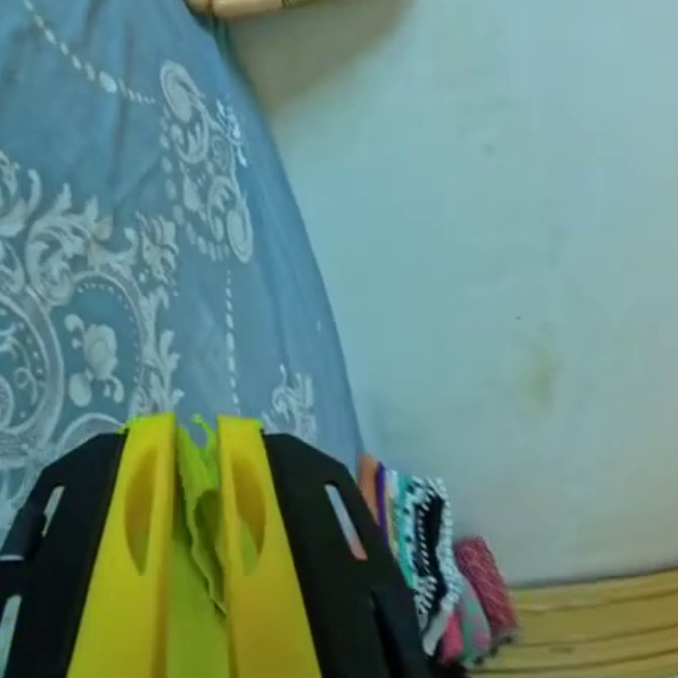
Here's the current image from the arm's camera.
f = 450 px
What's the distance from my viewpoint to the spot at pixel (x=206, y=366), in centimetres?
~51.7 centimetres
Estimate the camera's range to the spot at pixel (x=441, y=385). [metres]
~1.503 metres
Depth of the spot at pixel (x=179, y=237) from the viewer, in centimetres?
~51.4 centimetres
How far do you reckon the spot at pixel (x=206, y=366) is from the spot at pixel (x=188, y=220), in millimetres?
~191 millimetres
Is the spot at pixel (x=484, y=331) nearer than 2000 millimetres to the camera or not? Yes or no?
yes
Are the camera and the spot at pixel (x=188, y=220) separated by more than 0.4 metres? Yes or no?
yes
